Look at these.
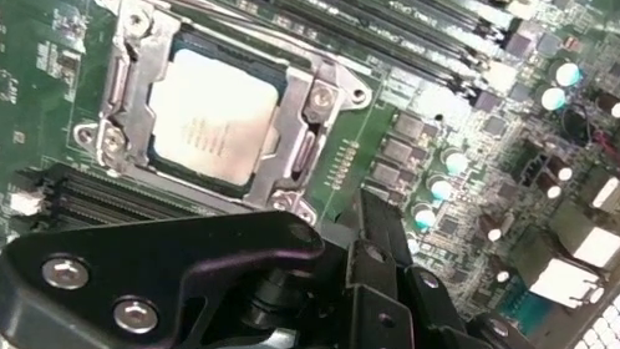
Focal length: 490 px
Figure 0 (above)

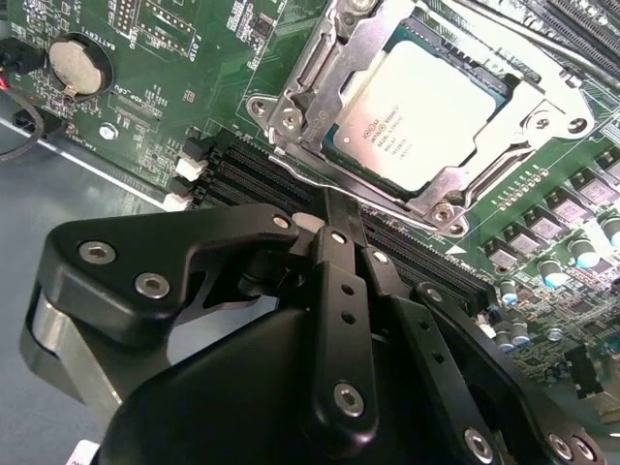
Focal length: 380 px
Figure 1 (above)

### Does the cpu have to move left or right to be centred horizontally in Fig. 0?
Right.

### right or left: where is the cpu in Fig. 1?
Right.

